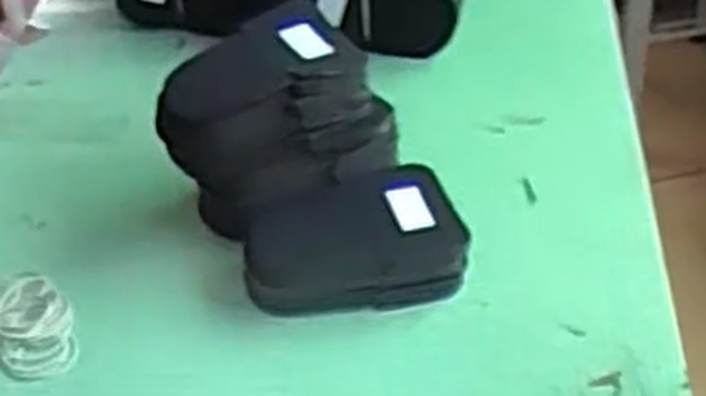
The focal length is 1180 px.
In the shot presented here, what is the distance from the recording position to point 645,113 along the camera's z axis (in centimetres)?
212.1

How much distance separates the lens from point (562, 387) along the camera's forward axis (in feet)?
2.338

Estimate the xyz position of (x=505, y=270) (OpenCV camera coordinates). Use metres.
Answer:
(0.101, 0.048, 0.792)

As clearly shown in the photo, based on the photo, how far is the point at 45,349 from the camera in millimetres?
749

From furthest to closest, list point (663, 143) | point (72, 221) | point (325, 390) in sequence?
point (663, 143) > point (72, 221) > point (325, 390)

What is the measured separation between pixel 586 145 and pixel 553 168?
0.036 m

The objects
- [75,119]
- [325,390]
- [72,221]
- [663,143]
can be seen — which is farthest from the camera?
[663,143]

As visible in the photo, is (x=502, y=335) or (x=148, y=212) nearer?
(x=502, y=335)

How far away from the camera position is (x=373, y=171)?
0.813 m

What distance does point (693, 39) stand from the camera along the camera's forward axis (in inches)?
77.16

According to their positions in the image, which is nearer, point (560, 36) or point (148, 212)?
point (148, 212)

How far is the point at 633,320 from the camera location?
744 millimetres

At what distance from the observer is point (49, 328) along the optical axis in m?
0.757

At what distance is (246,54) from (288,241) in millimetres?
127

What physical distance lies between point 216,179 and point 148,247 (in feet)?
0.296

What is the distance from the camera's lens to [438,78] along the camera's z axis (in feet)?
3.134

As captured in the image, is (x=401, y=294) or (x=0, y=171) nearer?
(x=401, y=294)

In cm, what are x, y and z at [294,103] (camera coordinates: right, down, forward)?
(-3.8, -6.0, 75.2)

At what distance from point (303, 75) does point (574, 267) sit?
22.0 cm

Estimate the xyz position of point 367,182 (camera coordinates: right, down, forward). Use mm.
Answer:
(9, -11, 804)

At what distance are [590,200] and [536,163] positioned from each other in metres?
0.057

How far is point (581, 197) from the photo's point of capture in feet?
2.782

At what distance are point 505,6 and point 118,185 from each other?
15.21 inches
